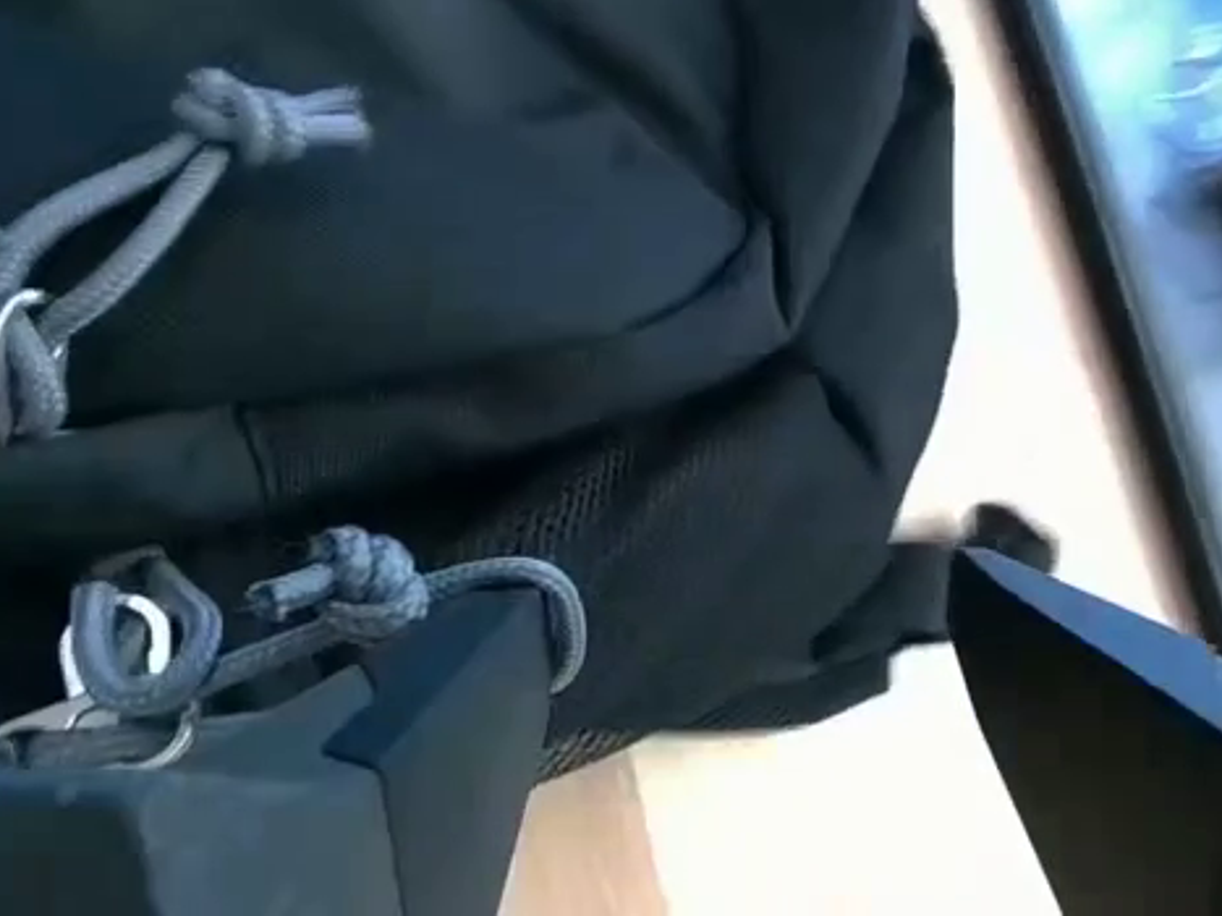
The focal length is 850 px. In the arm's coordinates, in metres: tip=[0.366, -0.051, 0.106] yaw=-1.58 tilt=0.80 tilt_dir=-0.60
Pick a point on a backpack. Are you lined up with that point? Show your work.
Backpack: at (545, 331)
Where the gripper would land if lowered straight down: (588, 622)
Gap right in the image ≈ -0.013 m
Gap up in the image ≈ 0.053 m
Image right, in the arm's axes = (cos(yaw), sin(yaw)) = (cos(-1.58), sin(-1.58)) = (-0.009, -1.000)
Image up, in the arm's axes = (-sin(yaw), cos(yaw)) = (1.000, -0.009)
Move = gap right × image right + gap up × image up = -0.013 × (-0.009, -1.000) + 0.053 × (1.000, -0.009) = (0.053, 0.013) m
Target = tip + move = (0.366, -0.051) + (0.053, 0.013) = (0.419, -0.038) m
Distance to move = √(0.053² + 0.013²) = 0.055 m
Lined up (within 0.02 m)? 0.055 ≥ 0.02, so no
